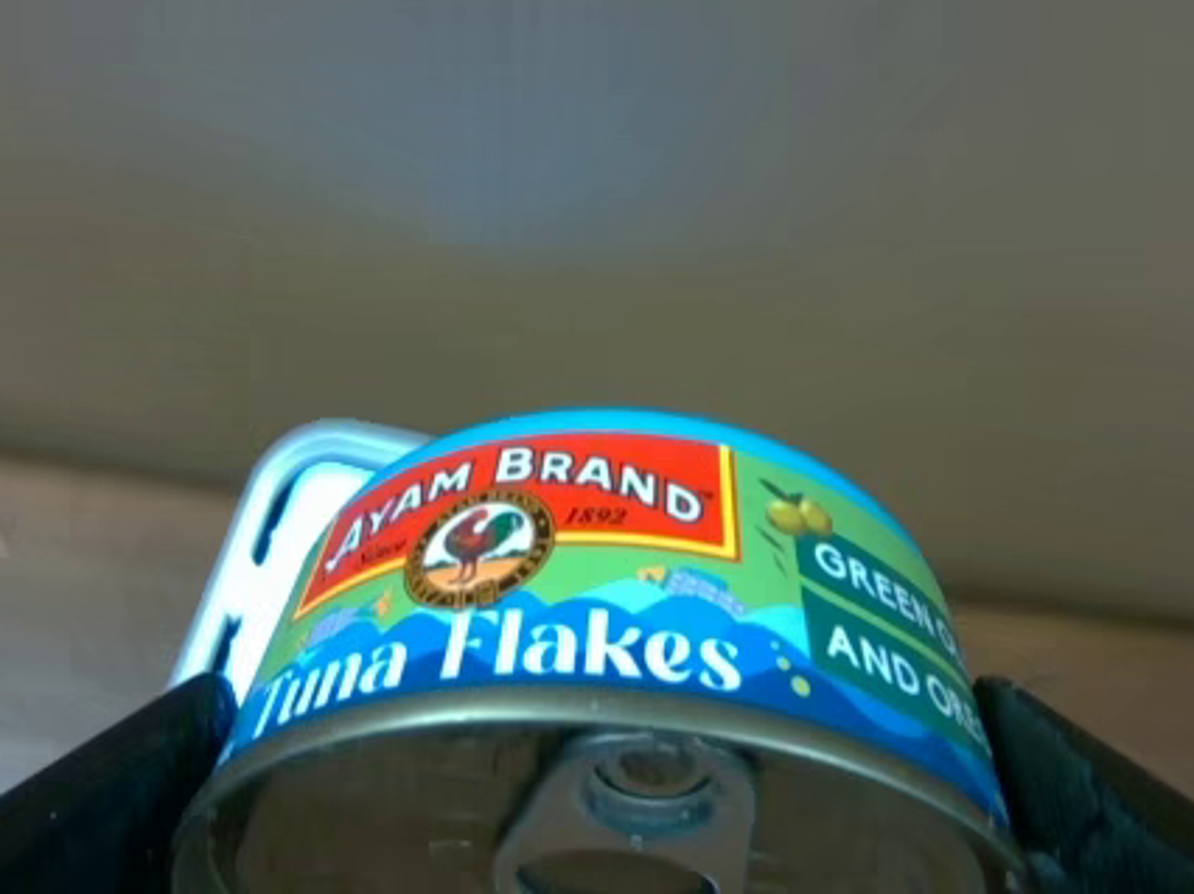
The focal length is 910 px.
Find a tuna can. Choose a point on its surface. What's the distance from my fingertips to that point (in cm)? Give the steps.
Where the fingertips would meet: pixel (597, 721), depth ≈ 9.5 cm
Tuna can: pixel (612, 688), depth ≈ 6.7 cm
Ahead = object depth − fingertip depth = 6.7 − 9.5 = -2.8 cm
Right of the fingertips ≈ 0.1 cm
Down from the fingertips ≈ -1.3 cm
Distance = √(ahead² + right² + down²) = √((-2.8)² + 0.1² + (-1.3)²) = 3.1 cm
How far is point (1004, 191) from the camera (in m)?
0.22
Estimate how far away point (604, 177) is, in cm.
23.3
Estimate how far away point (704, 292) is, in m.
0.26
